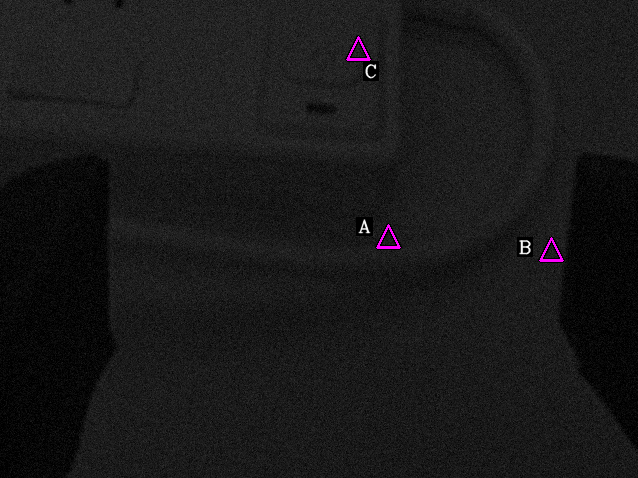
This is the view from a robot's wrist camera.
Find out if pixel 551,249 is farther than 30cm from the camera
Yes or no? No.
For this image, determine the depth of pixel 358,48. 21.7cm.
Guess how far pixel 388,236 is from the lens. 22.5cm.
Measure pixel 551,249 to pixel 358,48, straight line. 6.7cm.
